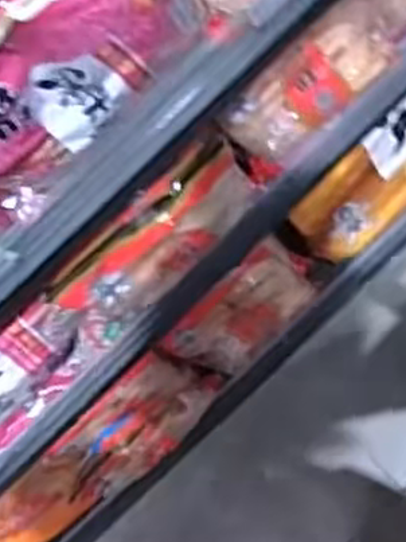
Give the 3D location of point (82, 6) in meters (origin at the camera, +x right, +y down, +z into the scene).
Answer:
(-0.056, -0.124, 0.459)

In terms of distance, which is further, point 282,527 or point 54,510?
point 282,527

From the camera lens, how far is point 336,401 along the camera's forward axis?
143.2cm

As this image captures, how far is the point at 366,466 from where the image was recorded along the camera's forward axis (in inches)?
55.84

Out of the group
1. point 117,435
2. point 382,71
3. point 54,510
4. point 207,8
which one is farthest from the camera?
point 54,510

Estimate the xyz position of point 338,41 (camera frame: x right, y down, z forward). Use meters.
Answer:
(0.120, -0.203, 0.838)

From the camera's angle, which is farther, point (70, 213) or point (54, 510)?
point (54, 510)

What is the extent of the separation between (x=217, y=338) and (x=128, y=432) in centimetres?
16.2

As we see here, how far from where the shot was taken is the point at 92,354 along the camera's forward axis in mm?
945

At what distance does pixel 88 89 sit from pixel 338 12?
0.35 metres

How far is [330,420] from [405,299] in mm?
220

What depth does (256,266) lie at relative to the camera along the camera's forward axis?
3.743 feet

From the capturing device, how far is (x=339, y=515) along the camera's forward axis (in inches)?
56.54

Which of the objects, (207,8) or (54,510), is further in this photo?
(54,510)

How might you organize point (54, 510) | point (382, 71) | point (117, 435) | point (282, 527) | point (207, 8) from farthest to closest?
point (282, 527), point (54, 510), point (117, 435), point (382, 71), point (207, 8)

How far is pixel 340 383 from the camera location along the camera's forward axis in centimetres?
142.9

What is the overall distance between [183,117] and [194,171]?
77 millimetres

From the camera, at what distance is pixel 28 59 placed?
488mm

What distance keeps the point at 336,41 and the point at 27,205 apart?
0.34m

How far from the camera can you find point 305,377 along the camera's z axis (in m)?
1.44

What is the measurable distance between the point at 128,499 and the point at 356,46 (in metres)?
0.86

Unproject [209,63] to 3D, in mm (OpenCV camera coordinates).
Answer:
(5, -140, 648)

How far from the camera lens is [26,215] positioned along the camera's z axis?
25.71 inches
